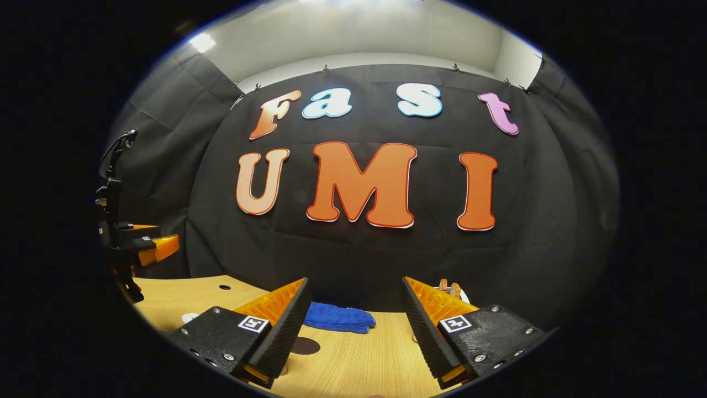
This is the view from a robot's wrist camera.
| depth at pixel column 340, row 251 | 543 mm. |
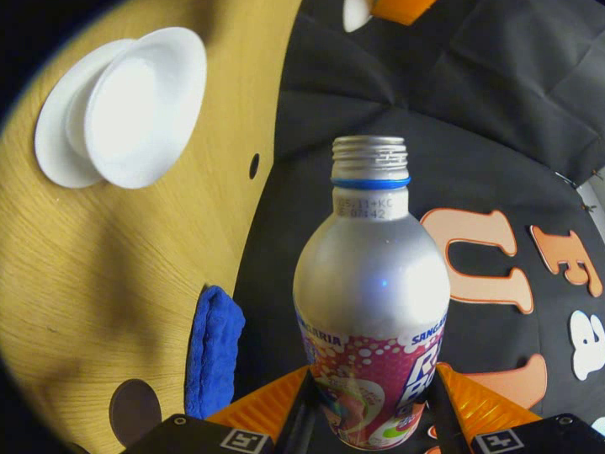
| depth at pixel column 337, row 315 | 76 mm. |
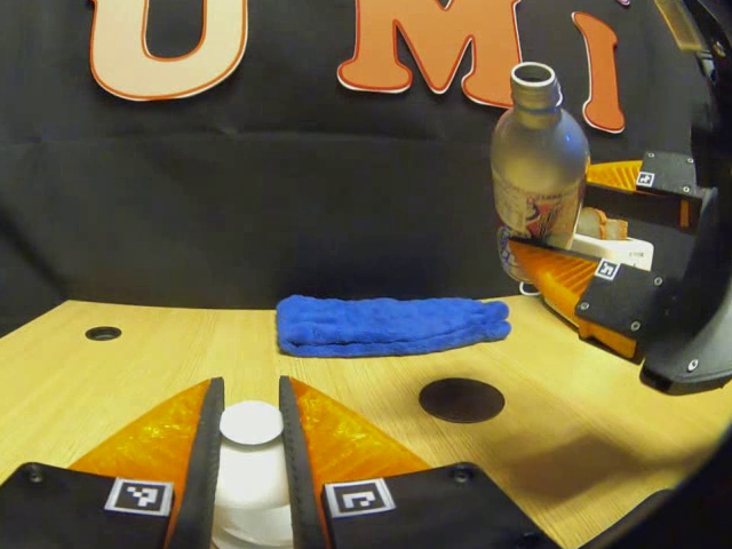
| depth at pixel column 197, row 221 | 539 mm. |
